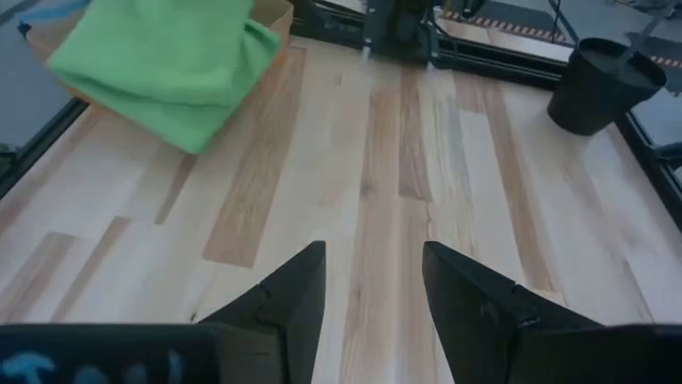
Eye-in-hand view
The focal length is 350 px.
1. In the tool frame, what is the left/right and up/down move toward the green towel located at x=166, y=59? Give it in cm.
Left 18.5cm, up 6.1cm.
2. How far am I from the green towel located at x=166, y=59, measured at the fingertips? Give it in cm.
Approx. 33.0cm.
